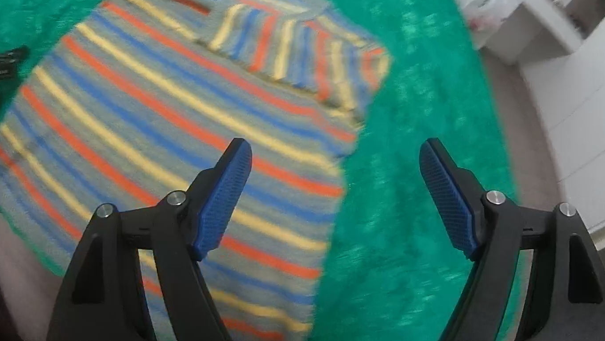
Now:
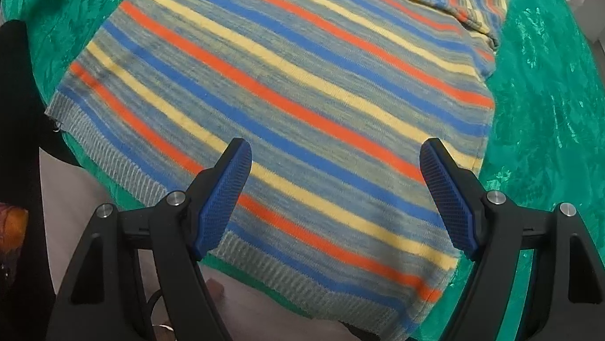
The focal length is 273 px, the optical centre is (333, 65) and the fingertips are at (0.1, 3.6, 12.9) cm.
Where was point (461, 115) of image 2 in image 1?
[303, 205]
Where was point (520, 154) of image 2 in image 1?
[377, 231]
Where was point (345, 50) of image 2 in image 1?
[195, 146]
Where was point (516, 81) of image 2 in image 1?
[381, 155]
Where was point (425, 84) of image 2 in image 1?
[268, 176]
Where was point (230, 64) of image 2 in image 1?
[103, 160]
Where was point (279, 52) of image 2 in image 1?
[141, 150]
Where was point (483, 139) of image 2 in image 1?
[329, 224]
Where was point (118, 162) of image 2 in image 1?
[39, 234]
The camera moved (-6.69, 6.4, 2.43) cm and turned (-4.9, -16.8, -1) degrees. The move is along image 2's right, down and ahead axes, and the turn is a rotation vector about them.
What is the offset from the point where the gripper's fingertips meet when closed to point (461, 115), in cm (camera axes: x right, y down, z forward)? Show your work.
Match in image 1: (303, 205)
Lens distortion: too large to triangulate
Estimated depth ≈ 20.1 cm
Right of the camera ≈ 10.4 cm
Down from the camera ≈ 4.0 cm
Offset = (right, down, depth) - fingertips = (10.4, 4.0, 20.1) - (0.1, 3.6, 12.9) = (10.3, 0.4, 7.2) cm
Between the fingers? no
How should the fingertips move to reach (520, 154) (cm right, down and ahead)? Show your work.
Match in image 1: (377, 231)
Lens distortion: too large to triangulate
Estimated depth ≈ 20.3 cm
Right of the camera ≈ 17.8 cm
Down from the camera ≈ 8.5 cm
Offset = (right, down, depth) - fingertips = (17.8, 8.5, 20.3) - (0.1, 3.6, 12.9) = (17.7, 4.9, 7.4) cm
Between the fingers? no
